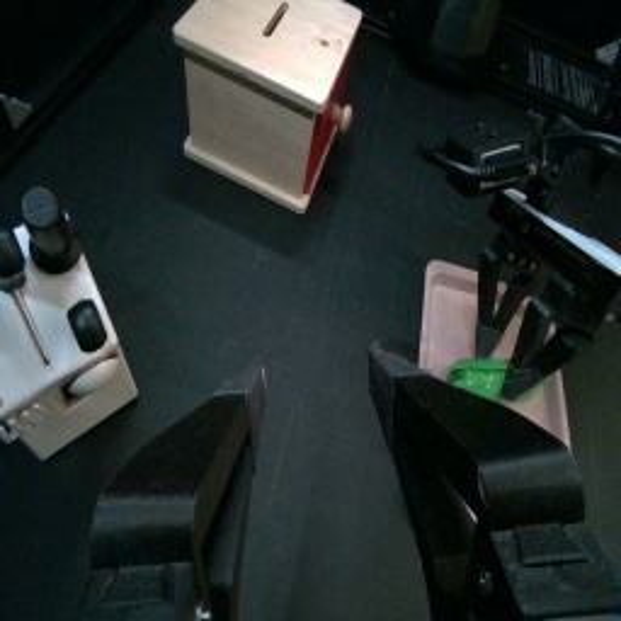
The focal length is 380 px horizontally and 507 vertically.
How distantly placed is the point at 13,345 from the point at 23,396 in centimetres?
2.0

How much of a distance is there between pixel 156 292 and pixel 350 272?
0.189 m

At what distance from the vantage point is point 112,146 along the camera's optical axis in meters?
0.405

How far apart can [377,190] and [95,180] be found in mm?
304

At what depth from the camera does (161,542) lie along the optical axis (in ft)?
0.225

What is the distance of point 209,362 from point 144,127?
0.234 metres

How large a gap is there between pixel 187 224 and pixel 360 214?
18.6 cm

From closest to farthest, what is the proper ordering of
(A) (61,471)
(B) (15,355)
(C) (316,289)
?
(B) (15,355) < (A) (61,471) < (C) (316,289)

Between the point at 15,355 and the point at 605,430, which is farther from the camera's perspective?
the point at 605,430

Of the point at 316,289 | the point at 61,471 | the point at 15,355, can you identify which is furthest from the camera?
the point at 316,289

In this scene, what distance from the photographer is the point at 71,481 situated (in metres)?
0.273

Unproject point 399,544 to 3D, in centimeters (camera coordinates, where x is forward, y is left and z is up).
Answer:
(29.8, -6.9, -13.7)

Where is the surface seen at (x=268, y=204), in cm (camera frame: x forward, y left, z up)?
(41.1, 4.7, 8.8)

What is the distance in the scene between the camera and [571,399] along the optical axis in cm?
38.3

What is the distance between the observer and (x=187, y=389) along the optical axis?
31.5cm

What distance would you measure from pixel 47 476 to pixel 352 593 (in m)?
0.231

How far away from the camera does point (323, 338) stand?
358 mm

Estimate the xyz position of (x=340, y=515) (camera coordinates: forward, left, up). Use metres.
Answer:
(0.297, -0.023, -0.119)

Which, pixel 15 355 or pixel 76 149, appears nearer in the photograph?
pixel 15 355

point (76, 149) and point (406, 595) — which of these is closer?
point (406, 595)

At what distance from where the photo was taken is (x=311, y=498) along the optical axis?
0.978 feet

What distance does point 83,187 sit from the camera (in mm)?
376

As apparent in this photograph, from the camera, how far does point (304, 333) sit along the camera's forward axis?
0.356m
